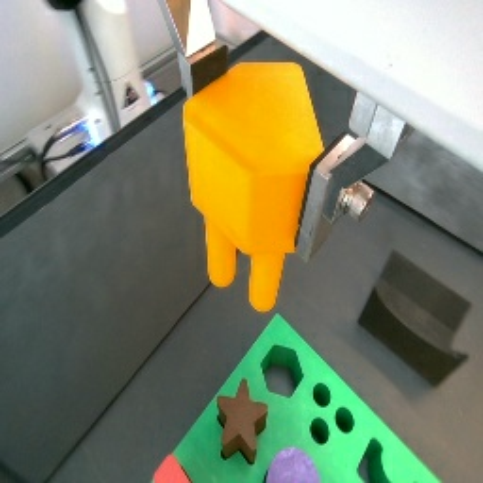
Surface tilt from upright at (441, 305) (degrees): 40
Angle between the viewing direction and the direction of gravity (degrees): 39
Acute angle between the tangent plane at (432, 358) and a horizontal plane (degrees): 89
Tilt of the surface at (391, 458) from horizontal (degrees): 1
